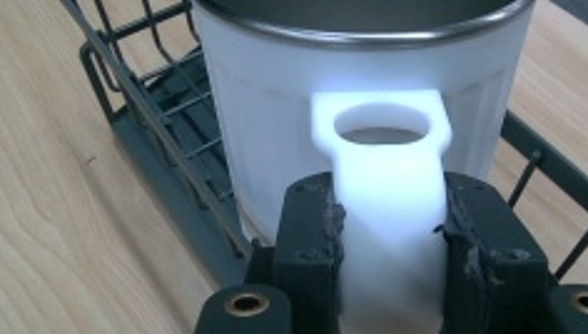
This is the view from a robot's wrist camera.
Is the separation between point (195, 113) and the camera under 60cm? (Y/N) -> Y
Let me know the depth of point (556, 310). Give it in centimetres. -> 6.5
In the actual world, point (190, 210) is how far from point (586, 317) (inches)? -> 8.5
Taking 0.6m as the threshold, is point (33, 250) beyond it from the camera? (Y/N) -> N
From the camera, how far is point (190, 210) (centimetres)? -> 26.1
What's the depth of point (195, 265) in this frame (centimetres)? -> 25.8
